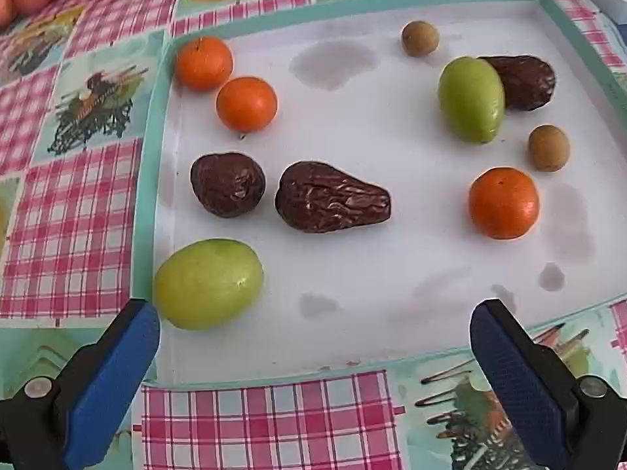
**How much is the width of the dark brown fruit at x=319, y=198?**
Side to side, the width of the dark brown fruit at x=319, y=198 is about 3.0 cm.

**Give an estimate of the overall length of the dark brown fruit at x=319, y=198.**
Lengthwise, the dark brown fruit at x=319, y=198 comes in at around 5.4 cm.

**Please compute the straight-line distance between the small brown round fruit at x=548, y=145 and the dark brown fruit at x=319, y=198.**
Measured point to point, the small brown round fruit at x=548, y=145 and the dark brown fruit at x=319, y=198 are 12.8 cm apart.

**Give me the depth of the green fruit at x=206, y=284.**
From the viewpoint of this photo, the green fruit at x=206, y=284 is 16.1 cm away.

